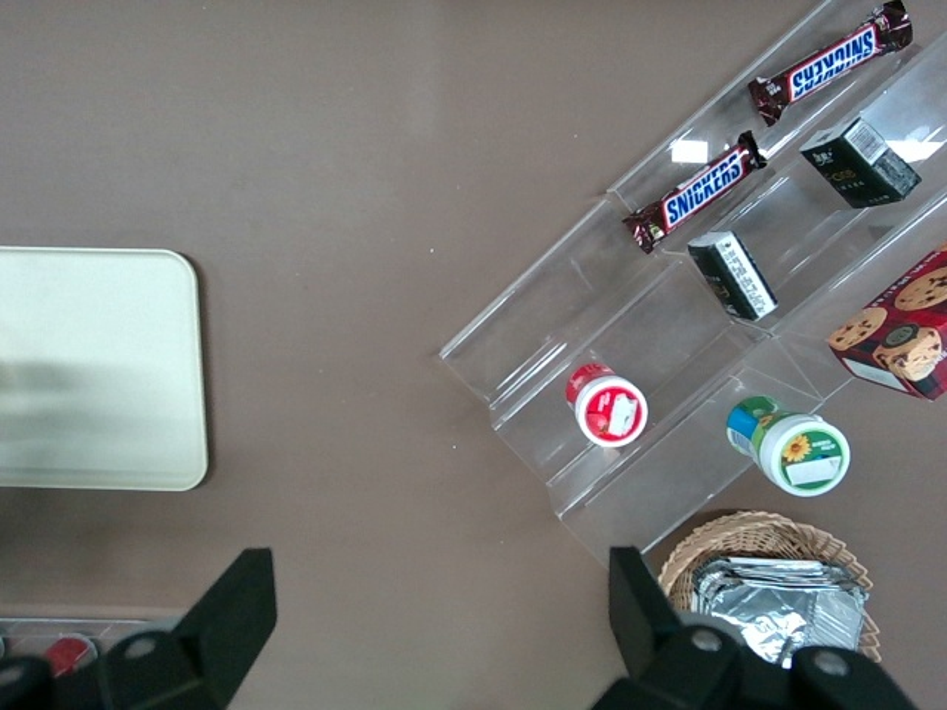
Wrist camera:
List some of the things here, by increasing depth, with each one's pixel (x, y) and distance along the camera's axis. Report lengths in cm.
green white jar: [804, 454], 37.9 cm
red white jar: [611, 411], 41.7 cm
black small box: [722, 259], 43.3 cm
chocolate bar: [648, 225], 51.0 cm
clear plastic display rack: [594, 295], 60.0 cm
wicker basket: [759, 534], 62.2 cm

